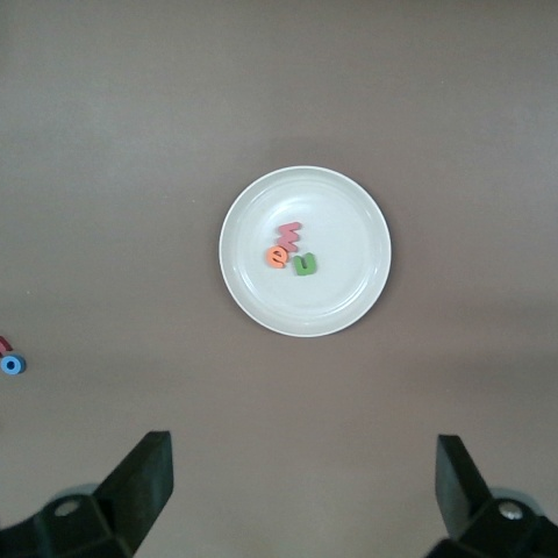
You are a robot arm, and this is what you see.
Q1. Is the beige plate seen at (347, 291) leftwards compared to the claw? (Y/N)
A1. N

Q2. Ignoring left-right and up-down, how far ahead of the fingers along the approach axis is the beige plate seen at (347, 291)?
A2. 0.386 m

